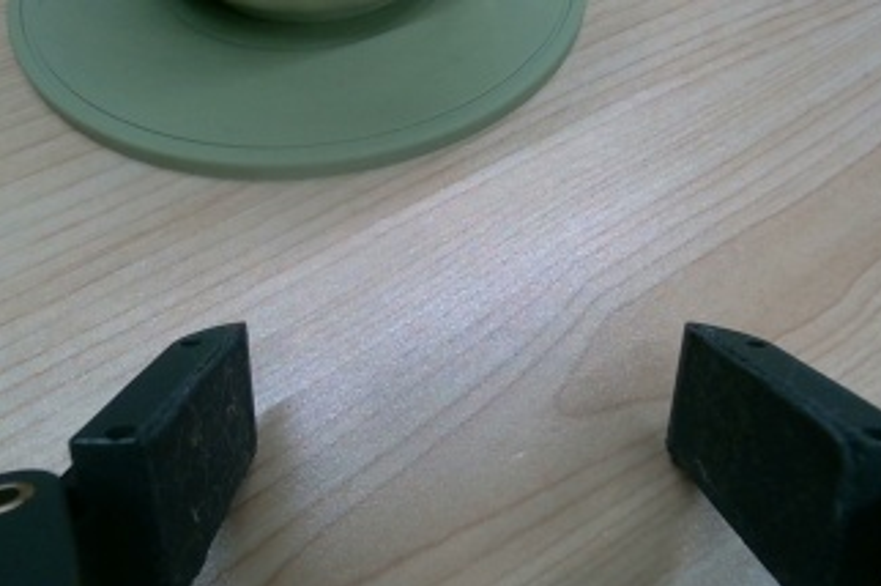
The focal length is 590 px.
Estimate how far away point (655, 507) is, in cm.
9.7
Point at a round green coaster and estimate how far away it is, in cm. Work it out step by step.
Position in the image: (220, 91)
Edges: (36, 88), (534, 88)
Apparent size = 534 - 36 = 498 px
True size ≈ 12.1 cm
Depth = focal length × true size / apparent size = 590 × 12.1 / 498 = 14.3 cm
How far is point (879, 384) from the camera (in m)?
0.108
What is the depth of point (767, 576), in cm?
9.2
